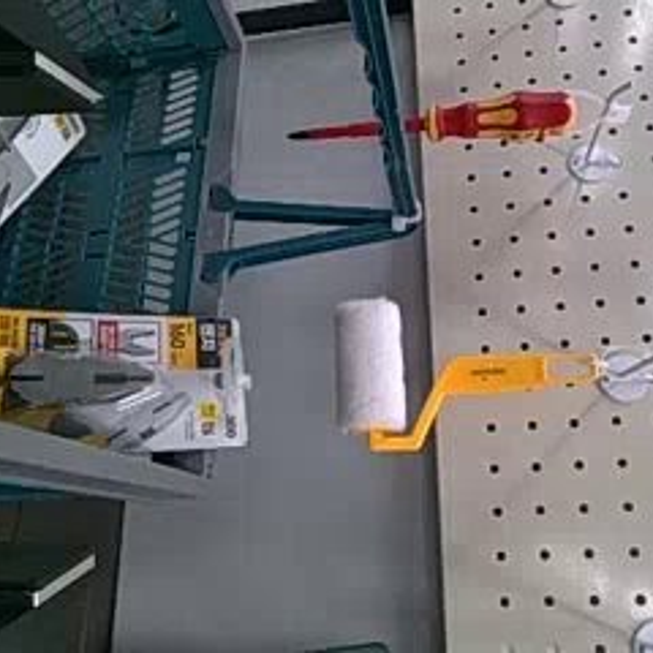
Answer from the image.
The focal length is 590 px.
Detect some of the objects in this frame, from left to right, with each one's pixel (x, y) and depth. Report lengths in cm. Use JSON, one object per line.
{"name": "yellow paint roller", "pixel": [368, 357], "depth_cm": 34.6}
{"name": "red screwdriver", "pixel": [521, 115], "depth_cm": 39.2}
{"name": "pegboard hook", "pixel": [589, 161], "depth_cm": 46.7}

